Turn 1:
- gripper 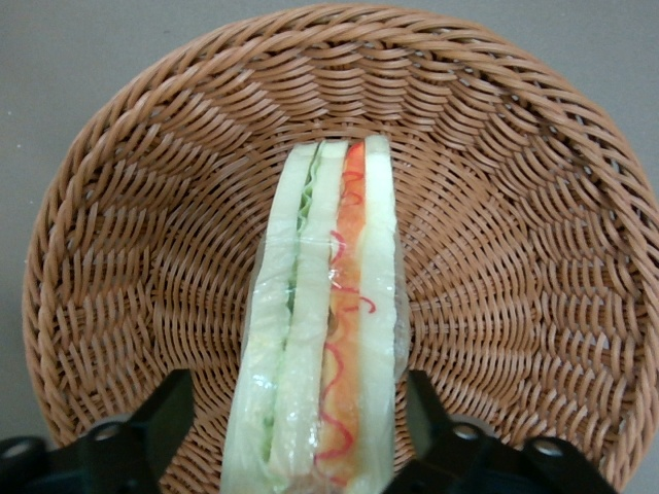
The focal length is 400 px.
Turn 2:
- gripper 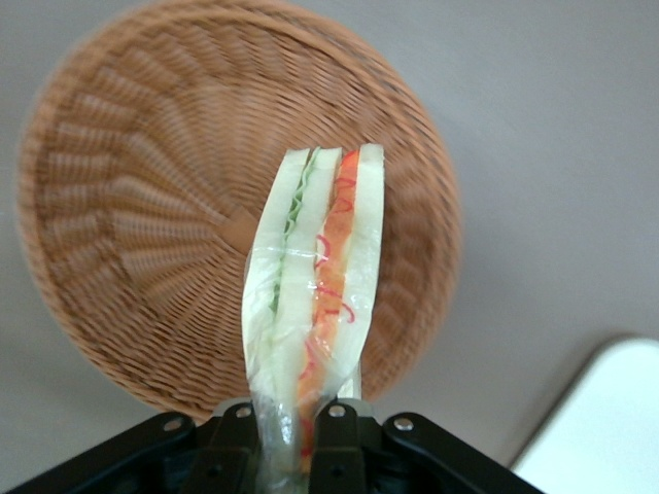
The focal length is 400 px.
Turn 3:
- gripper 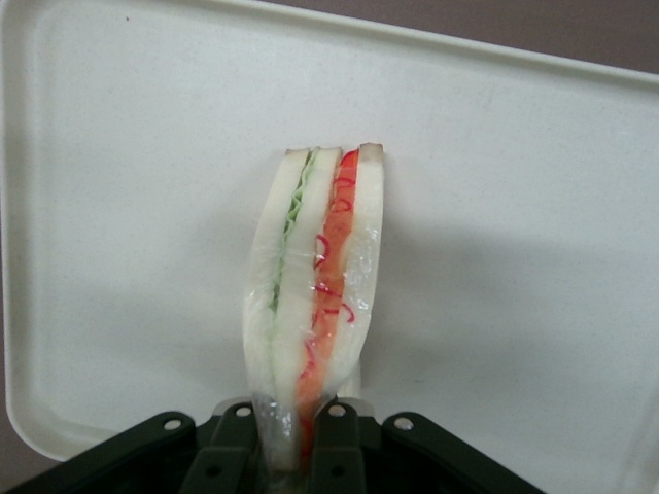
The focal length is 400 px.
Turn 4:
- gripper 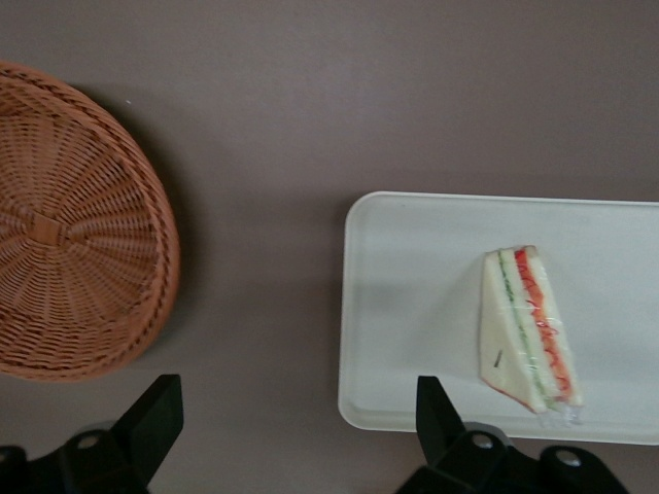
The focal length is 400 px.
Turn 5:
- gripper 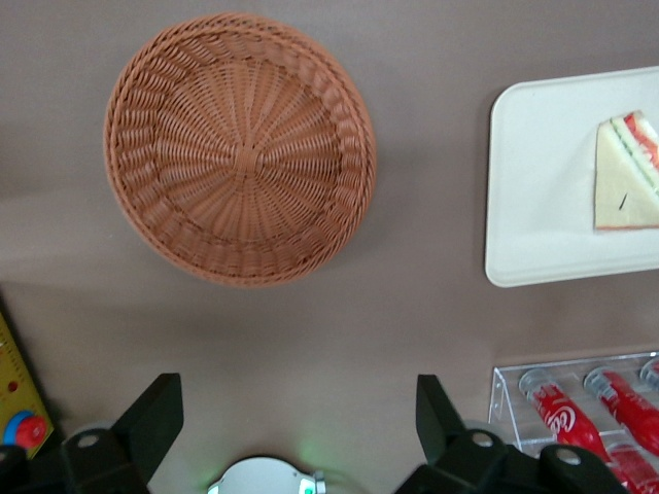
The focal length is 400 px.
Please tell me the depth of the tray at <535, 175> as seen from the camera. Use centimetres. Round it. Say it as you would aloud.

fifty-one centimetres

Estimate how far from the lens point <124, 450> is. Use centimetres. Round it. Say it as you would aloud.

eleven centimetres

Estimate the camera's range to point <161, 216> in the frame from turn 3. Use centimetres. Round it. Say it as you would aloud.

twenty-one centimetres

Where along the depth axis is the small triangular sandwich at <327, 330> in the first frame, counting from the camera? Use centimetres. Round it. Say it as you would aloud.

thirteen centimetres

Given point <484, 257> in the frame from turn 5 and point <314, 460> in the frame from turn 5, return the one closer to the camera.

point <484, 257> in the frame from turn 5

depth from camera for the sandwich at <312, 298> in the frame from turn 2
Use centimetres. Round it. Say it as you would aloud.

fourteen centimetres

